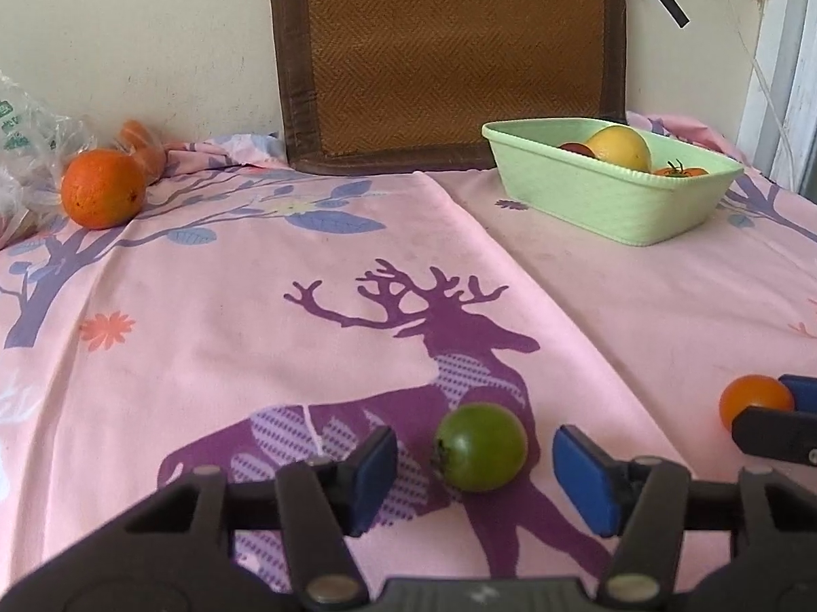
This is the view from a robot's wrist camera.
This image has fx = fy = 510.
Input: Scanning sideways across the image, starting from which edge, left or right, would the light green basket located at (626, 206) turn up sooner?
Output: Right
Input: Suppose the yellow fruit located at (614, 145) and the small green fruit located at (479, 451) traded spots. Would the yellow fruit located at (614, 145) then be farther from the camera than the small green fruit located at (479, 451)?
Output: No
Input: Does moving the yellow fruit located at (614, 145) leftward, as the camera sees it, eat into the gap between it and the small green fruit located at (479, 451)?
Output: Yes
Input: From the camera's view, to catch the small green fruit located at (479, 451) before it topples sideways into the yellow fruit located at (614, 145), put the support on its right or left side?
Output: Right
